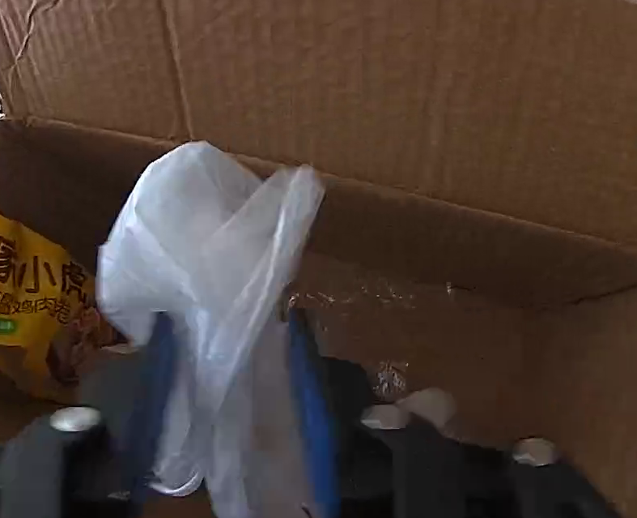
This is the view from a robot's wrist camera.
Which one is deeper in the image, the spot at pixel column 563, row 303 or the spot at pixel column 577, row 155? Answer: The spot at pixel column 563, row 303 is further.
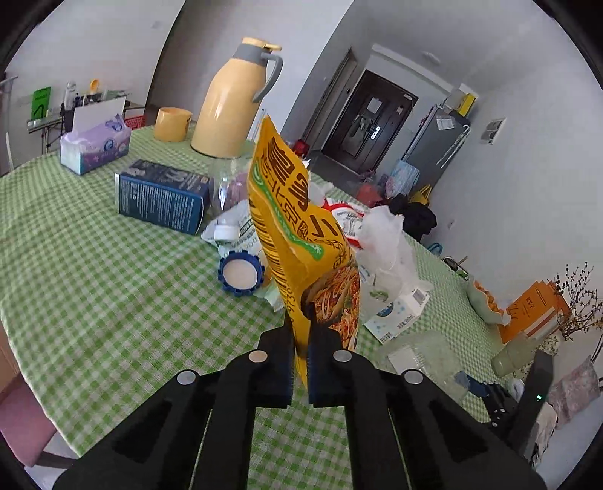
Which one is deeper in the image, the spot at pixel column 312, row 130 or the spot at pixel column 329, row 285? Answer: The spot at pixel column 312, row 130 is further.
